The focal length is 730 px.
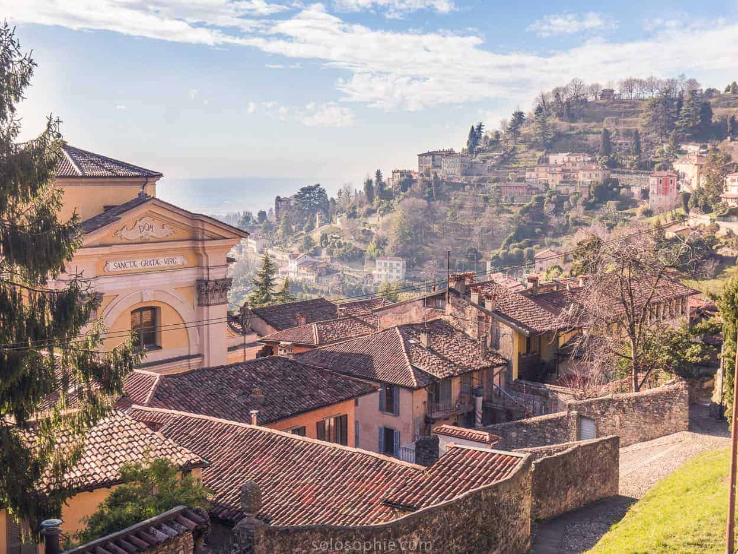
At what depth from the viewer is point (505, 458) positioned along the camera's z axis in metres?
13.4

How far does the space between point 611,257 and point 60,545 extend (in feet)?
68.3

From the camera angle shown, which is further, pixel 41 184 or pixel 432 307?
pixel 432 307

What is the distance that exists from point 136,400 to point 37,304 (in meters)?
8.32

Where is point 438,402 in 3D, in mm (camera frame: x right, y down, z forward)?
(2515, 4537, 26412)

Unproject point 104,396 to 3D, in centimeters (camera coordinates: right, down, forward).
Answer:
(-422, 191, 1172)

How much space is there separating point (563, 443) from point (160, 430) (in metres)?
11.6

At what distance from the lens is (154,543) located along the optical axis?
30.7 ft

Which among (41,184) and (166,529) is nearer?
(166,529)

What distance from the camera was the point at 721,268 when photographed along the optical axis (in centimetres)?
6543

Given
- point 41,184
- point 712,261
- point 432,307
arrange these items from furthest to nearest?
point 712,261 → point 432,307 → point 41,184

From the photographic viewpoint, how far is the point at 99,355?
12.5m

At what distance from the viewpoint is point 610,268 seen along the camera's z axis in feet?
91.3

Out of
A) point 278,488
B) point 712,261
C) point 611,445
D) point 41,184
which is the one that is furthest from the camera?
point 712,261

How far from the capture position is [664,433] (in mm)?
22557

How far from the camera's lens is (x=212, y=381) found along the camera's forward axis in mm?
20721

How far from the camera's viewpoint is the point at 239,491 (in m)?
14.0

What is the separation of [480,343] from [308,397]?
10.9 metres

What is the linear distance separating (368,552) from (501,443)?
40.1 feet

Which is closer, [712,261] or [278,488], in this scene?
[278,488]

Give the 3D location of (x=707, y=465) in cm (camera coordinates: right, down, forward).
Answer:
(785, 437, 1695)

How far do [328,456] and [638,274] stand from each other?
52.0 ft

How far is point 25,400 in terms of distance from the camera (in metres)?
11.0
